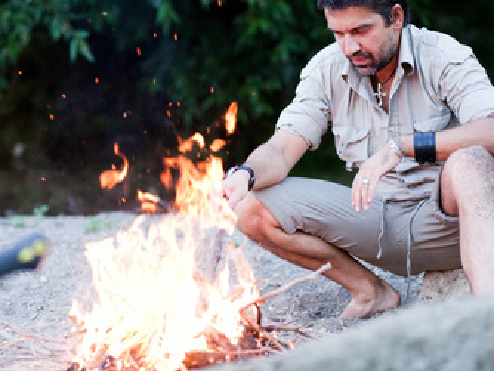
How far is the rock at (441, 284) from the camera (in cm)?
311.3
